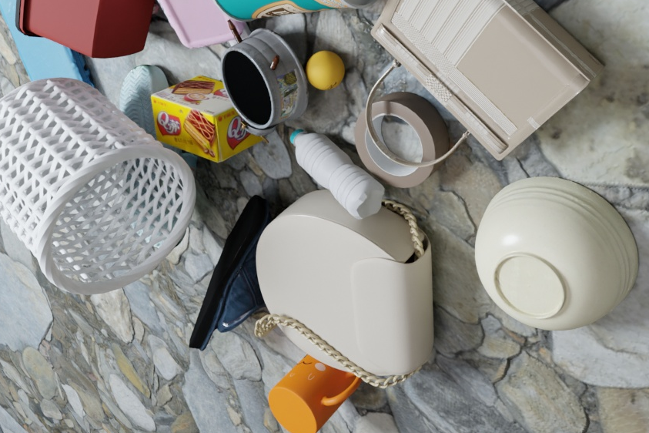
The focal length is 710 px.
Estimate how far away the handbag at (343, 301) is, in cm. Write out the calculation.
Endpoints: (384, 200), (383, 388)
Physical span ≈ 21.3 cm
Span in pixels = √((384 - 383)² + (388 - 200)²) = 188 px
Depth = focal length · physical span / span in pixels = 710 · 21.3 / 188 = 80.4 cm
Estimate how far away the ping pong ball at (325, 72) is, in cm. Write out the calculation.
Endpoints: (325, 50), (325, 90)
Physical span ≈ 4.1 cm
Span in pixels = 90 - 50 = 40 px
Depth = focal length · physical span / span in pixels = 710 · 4.1 / 40 = 72.8 cm
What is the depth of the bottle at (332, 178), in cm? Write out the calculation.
Endpoints: (293, 131), (379, 210)
Physical span ≈ 12.6 cm
Span in pixels = √((379 - 293)² + (210 - 131)²) = 117 px
Depth = focal length · physical span / span in pixels = 710 · 12.6 / 117 = 76.5 cm
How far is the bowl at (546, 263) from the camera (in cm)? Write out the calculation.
Endpoints: (474, 252), (639, 252)
Physical span ≈ 15.2 cm
Span in pixels = 639 - 474 = 165 px
Depth = focal length · physical span / span in pixels = 710 · 15.2 / 165 = 65.4 cm
